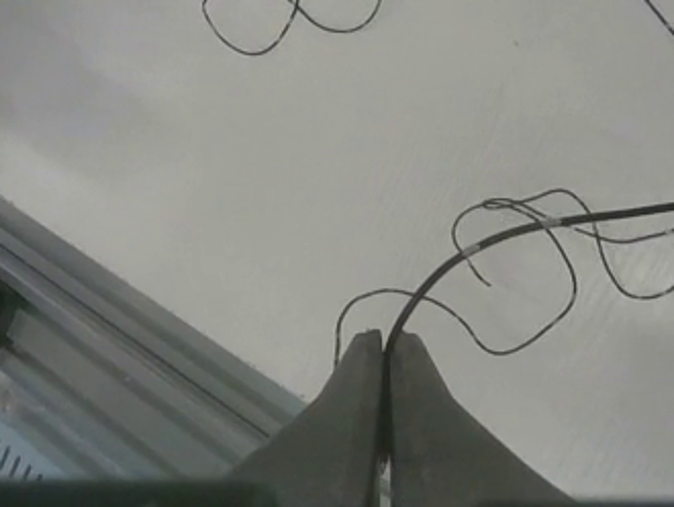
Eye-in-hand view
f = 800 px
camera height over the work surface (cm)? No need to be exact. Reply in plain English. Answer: The camera is at 41 centimetres.
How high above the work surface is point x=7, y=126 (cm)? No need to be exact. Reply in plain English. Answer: Its height is 0 centimetres.
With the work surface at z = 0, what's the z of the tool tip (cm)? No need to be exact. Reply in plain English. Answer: The tips are 27 centimetres up.
